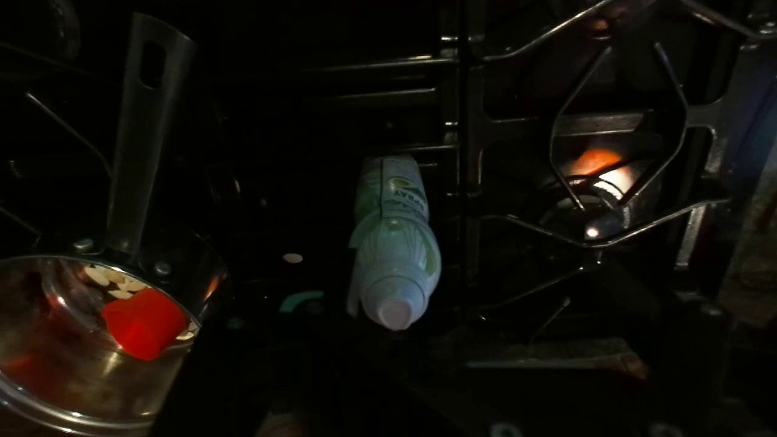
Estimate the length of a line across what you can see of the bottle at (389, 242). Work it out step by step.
True span ≈ 4.7 cm
Opposite edges: (349, 241), (437, 244)
Span in pixels = √((437 - 349)² + (244 - 241)²) = 88 px
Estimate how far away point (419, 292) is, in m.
0.206
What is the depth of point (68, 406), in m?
0.384
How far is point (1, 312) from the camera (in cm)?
36.2
